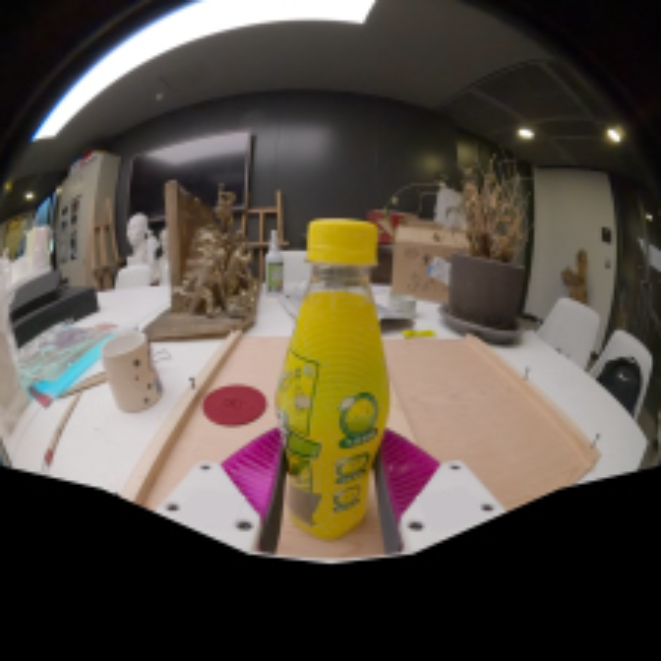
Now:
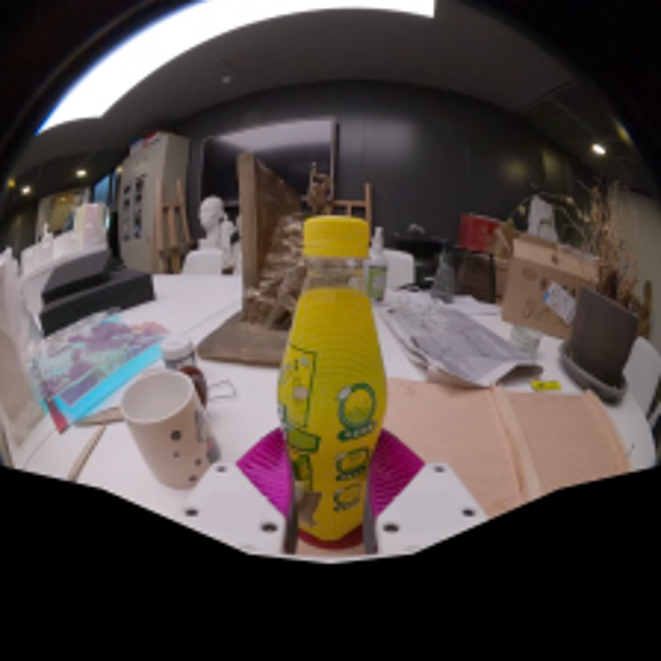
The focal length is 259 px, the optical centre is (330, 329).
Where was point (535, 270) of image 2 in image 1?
[417, 248]
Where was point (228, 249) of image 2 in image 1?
[153, 264]
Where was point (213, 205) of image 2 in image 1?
[139, 222]
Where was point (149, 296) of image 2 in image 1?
[93, 308]
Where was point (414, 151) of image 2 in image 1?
[324, 156]
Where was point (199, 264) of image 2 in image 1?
[129, 279]
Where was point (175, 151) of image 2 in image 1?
[107, 170]
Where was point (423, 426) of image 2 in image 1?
hidden
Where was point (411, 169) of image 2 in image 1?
[321, 173]
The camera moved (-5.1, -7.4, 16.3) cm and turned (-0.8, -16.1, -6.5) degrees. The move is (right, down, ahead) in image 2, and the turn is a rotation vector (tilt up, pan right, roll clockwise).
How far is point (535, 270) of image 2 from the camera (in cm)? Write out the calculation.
In image 1: (417, 248)
Lens distortion: too large to triangulate
Estimated depth ~ 58.2 cm
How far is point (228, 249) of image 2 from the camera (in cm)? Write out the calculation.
In image 1: (153, 264)
Lens distortion: too large to triangulate
Estimated depth ~ 230.7 cm
